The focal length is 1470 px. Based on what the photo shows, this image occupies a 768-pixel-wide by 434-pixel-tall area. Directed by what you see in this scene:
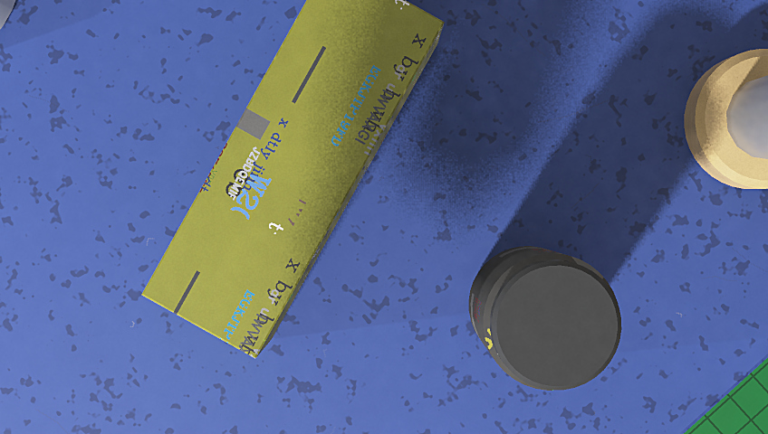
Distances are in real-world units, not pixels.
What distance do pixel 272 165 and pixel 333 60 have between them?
5.5 centimetres

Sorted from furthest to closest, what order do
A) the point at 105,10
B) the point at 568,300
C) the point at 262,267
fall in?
the point at 105,10 > the point at 262,267 > the point at 568,300

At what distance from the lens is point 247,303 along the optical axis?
2.188 feet

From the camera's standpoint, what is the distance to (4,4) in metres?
0.743

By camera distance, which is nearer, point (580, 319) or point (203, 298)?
point (580, 319)

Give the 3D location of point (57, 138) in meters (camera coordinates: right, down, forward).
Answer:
(-0.169, -0.041, 0.763)

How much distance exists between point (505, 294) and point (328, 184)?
9.9 cm

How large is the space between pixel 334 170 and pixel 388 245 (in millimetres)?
107

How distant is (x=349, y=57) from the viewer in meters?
0.666

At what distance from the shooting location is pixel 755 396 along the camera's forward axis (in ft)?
5.125

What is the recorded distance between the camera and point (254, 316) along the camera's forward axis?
2.188 ft

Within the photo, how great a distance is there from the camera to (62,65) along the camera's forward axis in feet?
2.503

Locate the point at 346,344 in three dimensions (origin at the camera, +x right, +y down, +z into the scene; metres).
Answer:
(-0.020, 0.066, 0.764)

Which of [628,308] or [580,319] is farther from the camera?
[628,308]

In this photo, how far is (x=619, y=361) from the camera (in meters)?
0.764

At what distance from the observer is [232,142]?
2.186ft

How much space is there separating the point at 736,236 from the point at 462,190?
144mm

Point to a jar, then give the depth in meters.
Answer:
(545, 317), 0.626 meters
